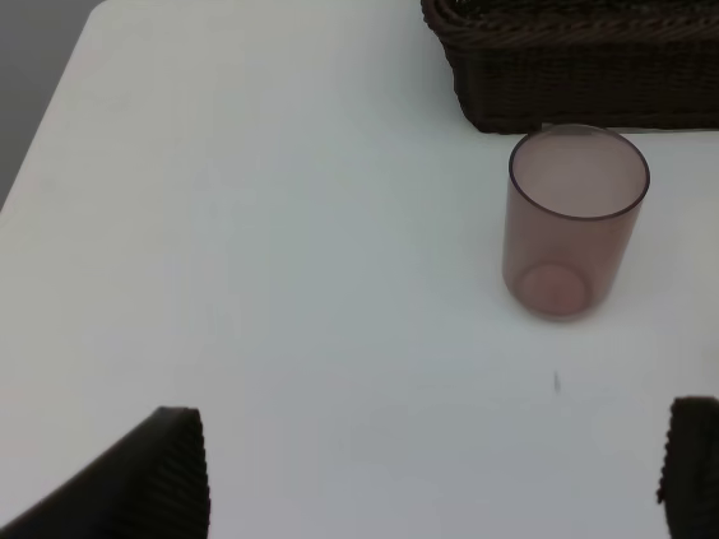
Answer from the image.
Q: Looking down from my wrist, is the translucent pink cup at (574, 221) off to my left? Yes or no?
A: no
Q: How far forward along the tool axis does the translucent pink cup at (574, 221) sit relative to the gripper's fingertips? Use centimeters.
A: Close to 23.4 cm.
